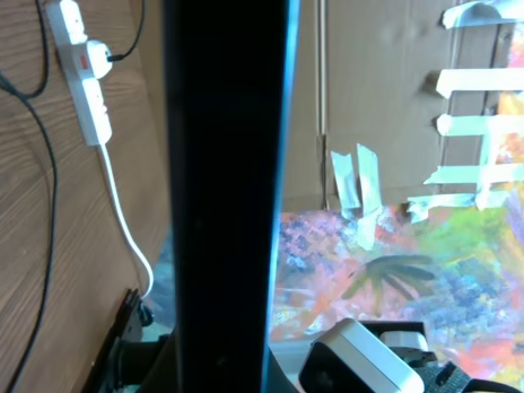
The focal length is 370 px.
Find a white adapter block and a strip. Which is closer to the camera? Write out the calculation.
White adapter block: pixel (83, 54), depth ≈ 50.1 cm
Strip: pixel (452, 174), depth ≈ 96.7 cm
Depths: 50.1 < 96.7
Closer to the camera: white adapter block
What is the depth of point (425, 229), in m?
1.05
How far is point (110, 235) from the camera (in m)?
0.63
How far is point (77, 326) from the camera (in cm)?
50.2
